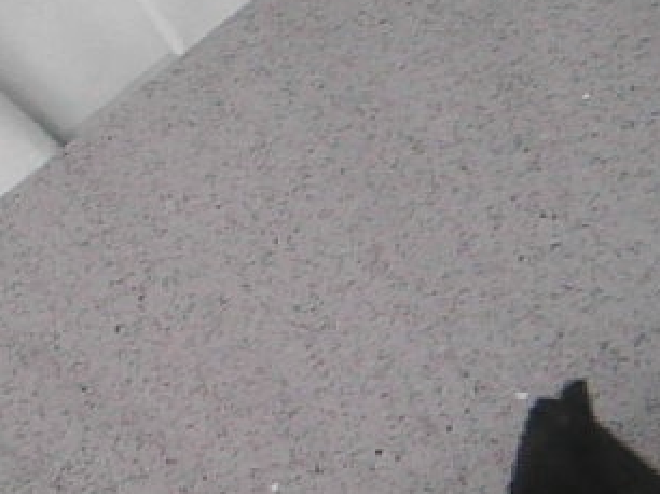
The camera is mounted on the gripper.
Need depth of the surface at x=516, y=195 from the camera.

495 millimeters

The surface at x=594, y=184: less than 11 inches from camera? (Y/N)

N

